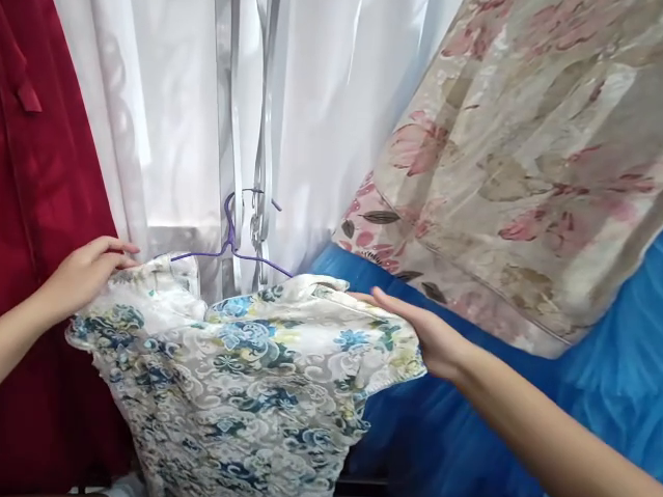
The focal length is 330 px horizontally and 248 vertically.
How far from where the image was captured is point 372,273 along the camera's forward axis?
1.977 ft

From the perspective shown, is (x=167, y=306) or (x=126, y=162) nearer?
(x=167, y=306)

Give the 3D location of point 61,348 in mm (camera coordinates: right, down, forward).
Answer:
(-435, 221, 444)

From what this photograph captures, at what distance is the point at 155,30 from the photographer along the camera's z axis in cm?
51.0

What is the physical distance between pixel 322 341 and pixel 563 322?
0.736 feet

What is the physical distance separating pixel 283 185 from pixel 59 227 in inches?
15.79

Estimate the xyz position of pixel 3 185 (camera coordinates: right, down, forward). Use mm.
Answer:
(-380, -101, 305)

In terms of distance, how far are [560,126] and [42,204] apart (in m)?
0.591

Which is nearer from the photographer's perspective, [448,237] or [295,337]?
[295,337]

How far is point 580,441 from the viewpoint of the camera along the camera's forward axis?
0.312m

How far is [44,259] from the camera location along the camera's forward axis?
37.0 centimetres

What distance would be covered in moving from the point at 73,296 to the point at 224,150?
29.1 cm

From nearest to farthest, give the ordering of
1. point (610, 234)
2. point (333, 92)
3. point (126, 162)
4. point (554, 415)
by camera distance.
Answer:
point (554, 415) → point (610, 234) → point (126, 162) → point (333, 92)

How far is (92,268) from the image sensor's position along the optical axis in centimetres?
28.5

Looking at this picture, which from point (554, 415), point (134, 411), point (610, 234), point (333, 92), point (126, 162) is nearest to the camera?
point (554, 415)

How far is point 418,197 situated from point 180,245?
0.477 m

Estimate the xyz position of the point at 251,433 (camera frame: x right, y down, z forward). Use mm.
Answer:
(-99, 310, 401)

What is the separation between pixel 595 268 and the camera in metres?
0.368

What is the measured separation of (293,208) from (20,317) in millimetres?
502

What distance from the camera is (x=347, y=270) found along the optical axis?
60.8 cm

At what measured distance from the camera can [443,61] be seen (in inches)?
20.79

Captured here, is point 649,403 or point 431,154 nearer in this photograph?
point 649,403

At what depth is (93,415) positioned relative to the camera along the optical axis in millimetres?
543
